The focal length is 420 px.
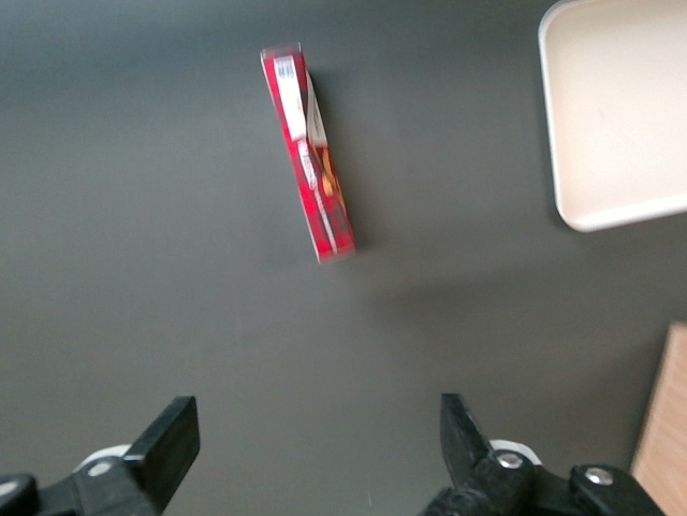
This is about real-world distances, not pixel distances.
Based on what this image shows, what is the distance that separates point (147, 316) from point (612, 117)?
651 millimetres

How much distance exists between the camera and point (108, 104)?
20.05 inches

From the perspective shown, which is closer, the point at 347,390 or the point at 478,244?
the point at 478,244

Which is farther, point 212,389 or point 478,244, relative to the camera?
point 212,389

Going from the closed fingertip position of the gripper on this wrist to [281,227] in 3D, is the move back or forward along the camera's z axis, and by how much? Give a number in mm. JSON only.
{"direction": "forward", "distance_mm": 375}

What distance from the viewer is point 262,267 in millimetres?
549

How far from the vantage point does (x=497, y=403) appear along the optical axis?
23.21 inches

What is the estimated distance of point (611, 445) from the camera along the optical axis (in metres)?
0.605

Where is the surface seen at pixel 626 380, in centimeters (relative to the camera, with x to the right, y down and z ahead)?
(39.4, 16.4, 58.2)

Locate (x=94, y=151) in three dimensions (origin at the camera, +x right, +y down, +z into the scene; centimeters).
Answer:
(-31.6, -14.1, 52.0)

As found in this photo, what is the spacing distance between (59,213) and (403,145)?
1.478ft

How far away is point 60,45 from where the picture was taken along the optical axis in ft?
1.629

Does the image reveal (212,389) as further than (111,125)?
Yes

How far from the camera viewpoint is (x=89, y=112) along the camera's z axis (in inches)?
20.12

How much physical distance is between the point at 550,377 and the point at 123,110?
2.179 feet

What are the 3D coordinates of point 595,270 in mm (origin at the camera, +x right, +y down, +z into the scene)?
(330, 9, 549)

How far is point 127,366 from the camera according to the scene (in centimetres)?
58.0

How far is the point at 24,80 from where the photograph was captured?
1.654 ft

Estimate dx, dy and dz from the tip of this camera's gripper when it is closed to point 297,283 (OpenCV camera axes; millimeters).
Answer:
(-52, -26, 390)

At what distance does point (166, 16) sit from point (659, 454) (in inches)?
33.55

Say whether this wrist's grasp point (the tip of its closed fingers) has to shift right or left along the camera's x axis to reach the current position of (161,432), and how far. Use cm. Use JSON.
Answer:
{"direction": "left", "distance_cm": 4.2}

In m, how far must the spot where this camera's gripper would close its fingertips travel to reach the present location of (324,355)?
0.418

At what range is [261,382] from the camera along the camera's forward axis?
0.583 metres

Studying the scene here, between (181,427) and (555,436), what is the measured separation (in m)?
0.621

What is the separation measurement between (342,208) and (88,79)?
0.356 meters
